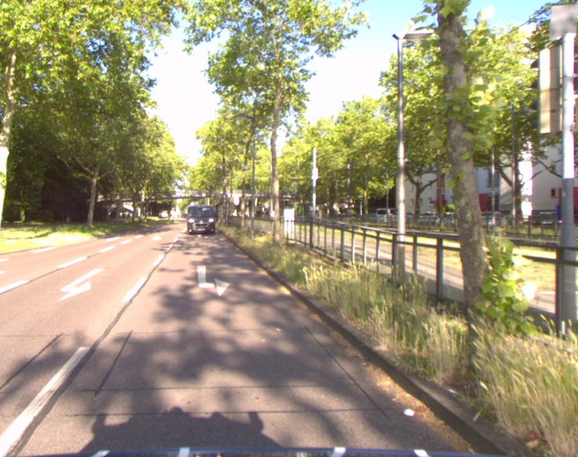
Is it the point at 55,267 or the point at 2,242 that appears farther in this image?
the point at 2,242

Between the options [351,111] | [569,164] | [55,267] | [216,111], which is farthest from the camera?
[351,111]

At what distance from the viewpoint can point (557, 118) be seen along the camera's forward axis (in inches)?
259

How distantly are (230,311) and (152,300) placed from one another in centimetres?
190

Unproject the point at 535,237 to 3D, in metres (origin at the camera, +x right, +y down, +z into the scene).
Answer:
(9.77, 0.33, 22.22)

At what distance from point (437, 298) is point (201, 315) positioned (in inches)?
138

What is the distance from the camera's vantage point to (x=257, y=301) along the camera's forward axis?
8.67 m

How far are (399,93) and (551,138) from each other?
2.61 meters

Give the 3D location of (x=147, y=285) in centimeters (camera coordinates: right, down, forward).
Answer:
(-350, 136, 1053)

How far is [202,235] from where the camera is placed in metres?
31.9

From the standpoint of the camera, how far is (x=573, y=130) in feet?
21.1

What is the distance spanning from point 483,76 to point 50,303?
7.79 metres

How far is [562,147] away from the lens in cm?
657

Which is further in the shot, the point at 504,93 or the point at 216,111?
the point at 216,111

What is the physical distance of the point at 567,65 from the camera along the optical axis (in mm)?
6358

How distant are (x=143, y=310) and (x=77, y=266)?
8.06m

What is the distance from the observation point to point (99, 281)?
436 inches

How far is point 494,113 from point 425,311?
10.5 feet

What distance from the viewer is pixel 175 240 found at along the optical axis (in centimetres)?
2714

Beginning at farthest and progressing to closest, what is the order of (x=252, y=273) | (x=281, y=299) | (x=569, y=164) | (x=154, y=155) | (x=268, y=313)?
(x=154, y=155)
(x=252, y=273)
(x=281, y=299)
(x=268, y=313)
(x=569, y=164)

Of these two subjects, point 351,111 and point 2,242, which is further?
point 351,111

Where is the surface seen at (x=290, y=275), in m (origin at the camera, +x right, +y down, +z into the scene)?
(-0.13, 0.99, 9.91)

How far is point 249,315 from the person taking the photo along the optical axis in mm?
7546
